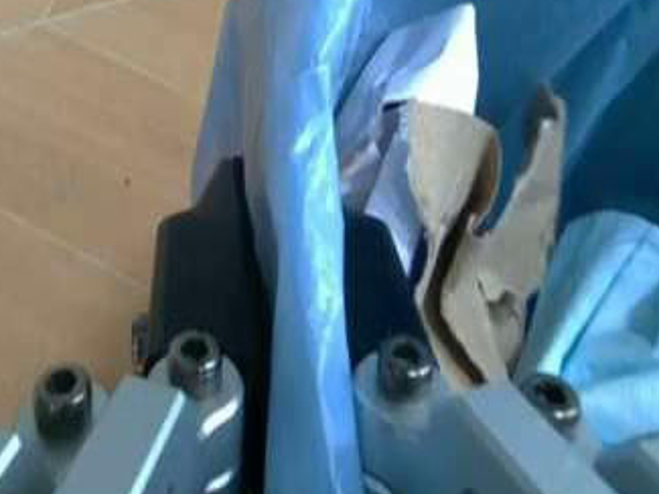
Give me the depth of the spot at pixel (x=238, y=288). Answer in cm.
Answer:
10.0 centimetres
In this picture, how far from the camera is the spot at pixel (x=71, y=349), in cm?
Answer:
43.2 centimetres
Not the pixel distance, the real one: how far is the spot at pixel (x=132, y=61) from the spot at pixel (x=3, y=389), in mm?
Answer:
238 millimetres
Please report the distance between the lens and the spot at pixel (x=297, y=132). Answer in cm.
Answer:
10.1 centimetres
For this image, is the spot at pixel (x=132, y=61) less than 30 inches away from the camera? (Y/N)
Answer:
Y
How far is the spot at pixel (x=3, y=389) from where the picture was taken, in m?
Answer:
0.407 metres
